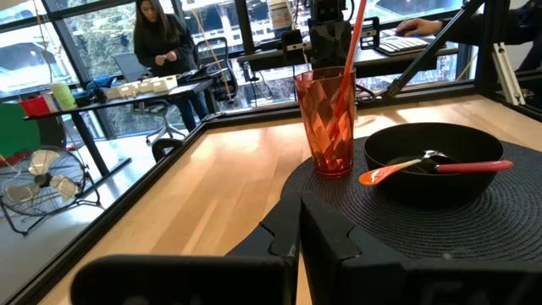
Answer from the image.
Which is nearer the left edge of the frame, the pink handle at (489, 166) or the cup at (328, 109)? The cup
Would moving the cup at (328, 109) leftward in the camera view bring it horizontally closer to the pink handle at (489, 166)? No
In a nearest-first ordering of the pink handle at (489, 166) and the cup at (328, 109) by distance from the camera, would placing the cup at (328, 109) first be correct or wrong? Wrong
Starting at the camera, which would the arm touch after the shorter straight move, the pink handle at (489, 166) or the cup at (328, 109)? The pink handle
